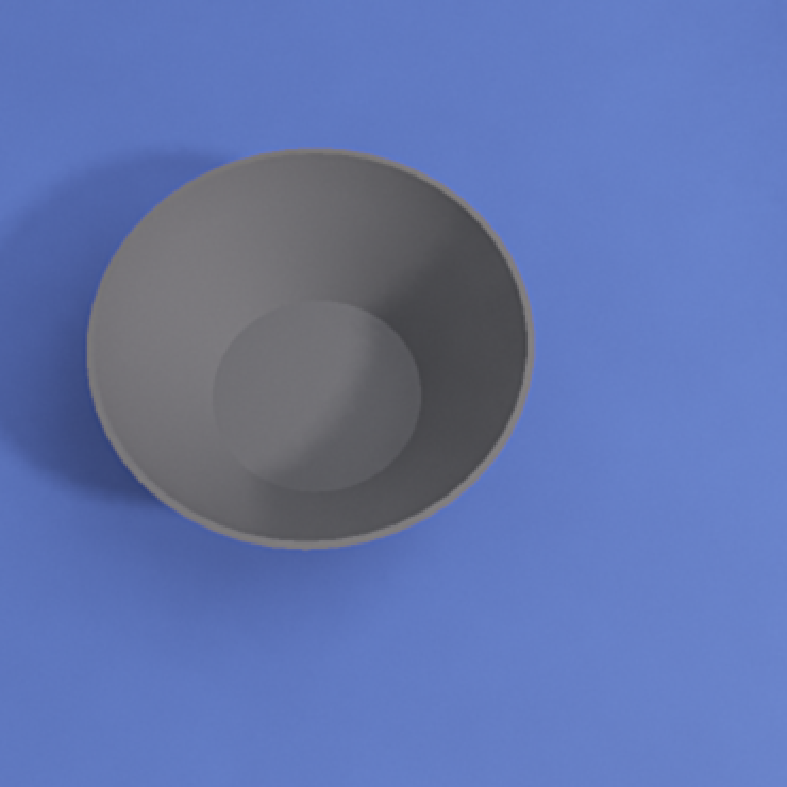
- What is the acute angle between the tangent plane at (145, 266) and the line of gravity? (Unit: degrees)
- 28 degrees
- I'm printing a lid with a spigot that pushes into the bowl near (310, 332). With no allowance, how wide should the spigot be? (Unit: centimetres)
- 16.4 cm
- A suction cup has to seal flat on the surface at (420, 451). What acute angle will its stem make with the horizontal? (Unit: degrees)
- 39 degrees
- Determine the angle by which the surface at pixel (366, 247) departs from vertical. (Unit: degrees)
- 36 degrees
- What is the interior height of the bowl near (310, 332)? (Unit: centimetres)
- 5.7 cm
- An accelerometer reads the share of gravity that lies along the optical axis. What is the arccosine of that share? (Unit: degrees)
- 24 degrees
